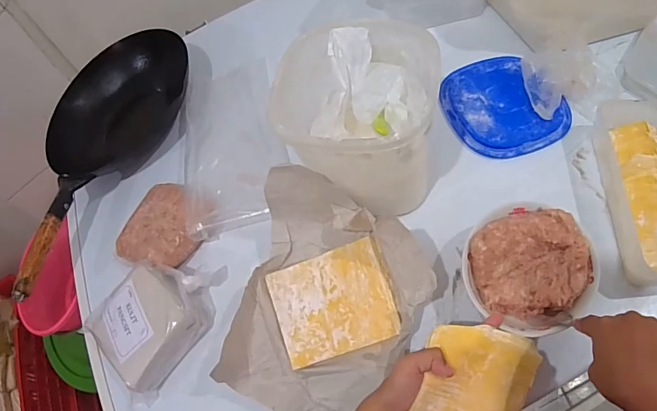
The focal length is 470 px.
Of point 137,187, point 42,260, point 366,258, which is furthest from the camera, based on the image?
point 137,187

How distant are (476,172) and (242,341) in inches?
13.87

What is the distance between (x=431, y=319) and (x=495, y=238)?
0.119 meters

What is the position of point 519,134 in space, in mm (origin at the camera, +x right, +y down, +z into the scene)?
(246, -99, 569)

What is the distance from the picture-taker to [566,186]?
0.536 meters

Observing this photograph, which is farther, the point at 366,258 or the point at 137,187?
the point at 137,187

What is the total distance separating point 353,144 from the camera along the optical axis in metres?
0.409

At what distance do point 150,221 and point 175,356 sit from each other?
19.4 cm

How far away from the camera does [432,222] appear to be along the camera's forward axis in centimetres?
55.5

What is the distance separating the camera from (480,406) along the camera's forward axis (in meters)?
0.401

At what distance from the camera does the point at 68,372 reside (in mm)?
1112

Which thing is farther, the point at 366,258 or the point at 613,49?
the point at 613,49

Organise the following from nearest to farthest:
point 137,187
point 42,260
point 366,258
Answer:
point 366,258 < point 42,260 < point 137,187

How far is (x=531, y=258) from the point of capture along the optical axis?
1.531 feet

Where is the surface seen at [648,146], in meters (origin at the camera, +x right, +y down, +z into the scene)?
(0.412, -0.093, 0.503)

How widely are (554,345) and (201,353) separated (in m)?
0.434

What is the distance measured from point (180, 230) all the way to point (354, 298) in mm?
258

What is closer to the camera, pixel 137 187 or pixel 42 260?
pixel 42 260

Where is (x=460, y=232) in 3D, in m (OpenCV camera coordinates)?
(0.158, 0.031, 0.544)

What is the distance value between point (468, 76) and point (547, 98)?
0.119 meters

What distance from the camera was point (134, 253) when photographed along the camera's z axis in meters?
0.610

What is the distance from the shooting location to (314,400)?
490 mm

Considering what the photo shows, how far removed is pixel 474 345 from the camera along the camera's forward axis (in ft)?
1.323
